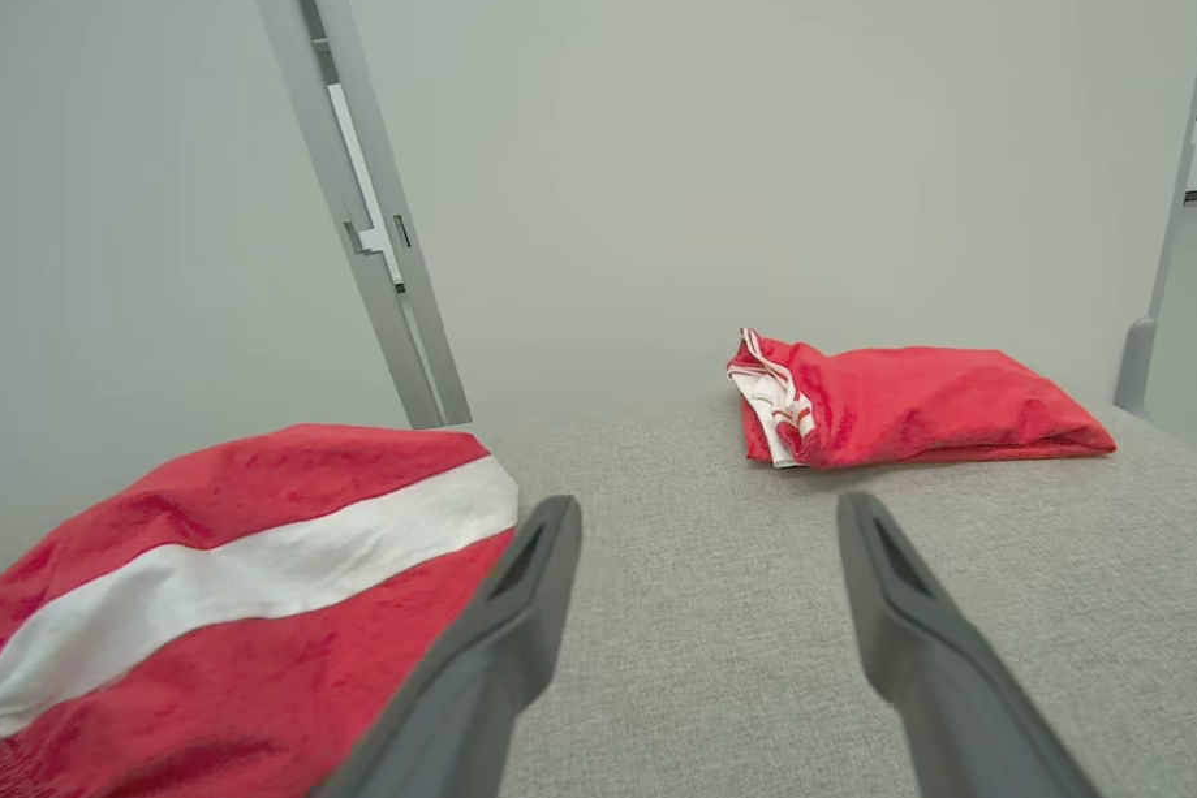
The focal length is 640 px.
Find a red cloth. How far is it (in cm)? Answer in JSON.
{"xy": [920, 402], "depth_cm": 36.5}
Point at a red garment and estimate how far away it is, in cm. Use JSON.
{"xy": [167, 673], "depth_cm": 20.7}
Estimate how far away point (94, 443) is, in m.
0.775
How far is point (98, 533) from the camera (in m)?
0.222
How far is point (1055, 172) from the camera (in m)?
0.797
